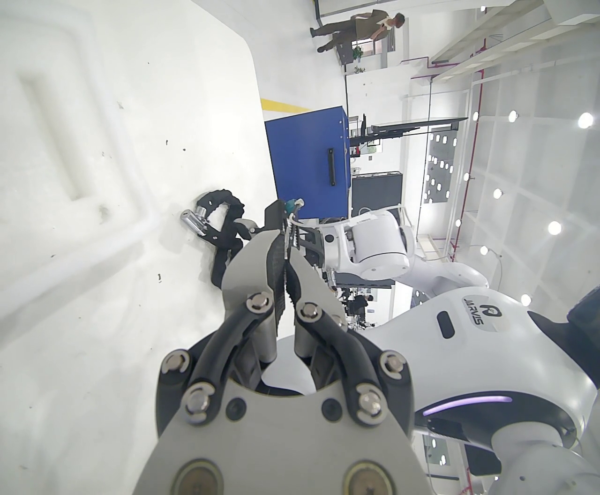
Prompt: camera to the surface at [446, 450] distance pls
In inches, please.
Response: Depth: 137.6 in.

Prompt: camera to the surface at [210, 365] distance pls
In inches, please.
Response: Depth: 2.7 in.

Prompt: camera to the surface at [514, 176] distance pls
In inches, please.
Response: Depth: 163.6 in.

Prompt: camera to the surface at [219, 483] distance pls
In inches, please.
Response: Depth: 1.8 in.

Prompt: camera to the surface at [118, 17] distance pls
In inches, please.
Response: Depth: 9.0 in.

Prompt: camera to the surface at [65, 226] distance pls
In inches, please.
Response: Depth: 6.6 in.

